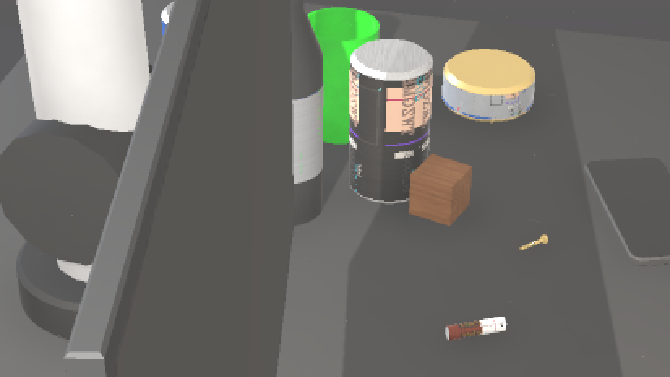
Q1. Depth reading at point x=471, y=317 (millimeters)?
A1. 1057

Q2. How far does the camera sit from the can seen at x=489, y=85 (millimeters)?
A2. 1287

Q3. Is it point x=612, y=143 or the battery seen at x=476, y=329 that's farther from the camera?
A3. point x=612, y=143

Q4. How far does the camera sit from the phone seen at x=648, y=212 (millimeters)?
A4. 1164

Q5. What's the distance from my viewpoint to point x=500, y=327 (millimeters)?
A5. 1037

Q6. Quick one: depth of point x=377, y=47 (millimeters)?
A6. 1155

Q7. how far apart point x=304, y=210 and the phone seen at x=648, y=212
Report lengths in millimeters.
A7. 282

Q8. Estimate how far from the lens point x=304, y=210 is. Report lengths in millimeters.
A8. 1154

